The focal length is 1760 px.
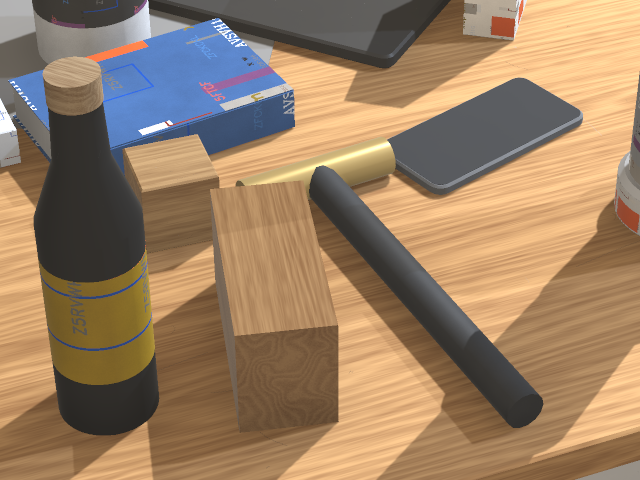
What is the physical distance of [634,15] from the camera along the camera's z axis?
140.3 cm

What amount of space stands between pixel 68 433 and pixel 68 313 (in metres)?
0.092

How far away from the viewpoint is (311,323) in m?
0.993

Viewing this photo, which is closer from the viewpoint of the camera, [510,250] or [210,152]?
[510,250]

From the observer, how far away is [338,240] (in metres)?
1.175

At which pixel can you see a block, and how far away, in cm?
(274, 307), 100.4 cm

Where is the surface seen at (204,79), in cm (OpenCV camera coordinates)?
(-8.3, -11.6, 127.3)

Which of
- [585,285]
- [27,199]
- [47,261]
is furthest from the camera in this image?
[27,199]

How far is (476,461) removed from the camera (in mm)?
1010

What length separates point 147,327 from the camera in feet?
3.299

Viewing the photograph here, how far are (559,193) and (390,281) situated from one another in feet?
0.545

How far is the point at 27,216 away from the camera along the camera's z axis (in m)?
1.200

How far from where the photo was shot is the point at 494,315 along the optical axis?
111.2 cm

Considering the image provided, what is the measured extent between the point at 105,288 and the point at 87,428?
10.7 cm

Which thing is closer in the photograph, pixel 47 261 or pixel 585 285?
pixel 47 261

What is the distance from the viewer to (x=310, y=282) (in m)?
1.022

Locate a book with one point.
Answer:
[175, 92]

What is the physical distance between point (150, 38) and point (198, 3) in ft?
0.305

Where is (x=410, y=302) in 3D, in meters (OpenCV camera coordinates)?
(0.056, 0.039, 1.097)
